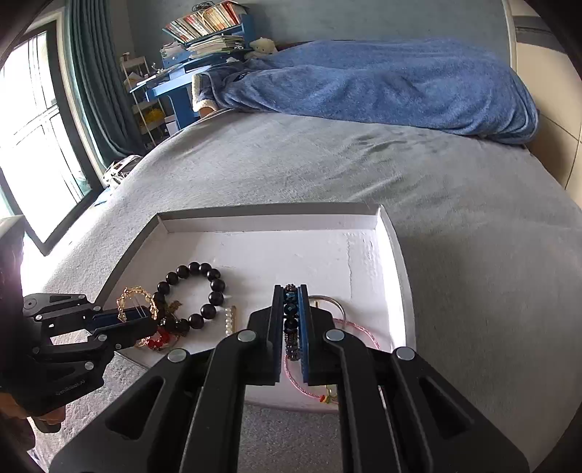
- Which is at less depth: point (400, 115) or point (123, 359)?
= point (123, 359)
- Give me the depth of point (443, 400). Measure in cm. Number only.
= 4
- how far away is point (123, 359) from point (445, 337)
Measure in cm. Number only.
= 31
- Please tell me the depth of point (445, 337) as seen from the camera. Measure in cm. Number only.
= 14
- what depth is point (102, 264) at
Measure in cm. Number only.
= 27
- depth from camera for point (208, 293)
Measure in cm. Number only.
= 21
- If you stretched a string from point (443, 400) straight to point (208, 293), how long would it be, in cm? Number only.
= 21
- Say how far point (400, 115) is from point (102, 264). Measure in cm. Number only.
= 85
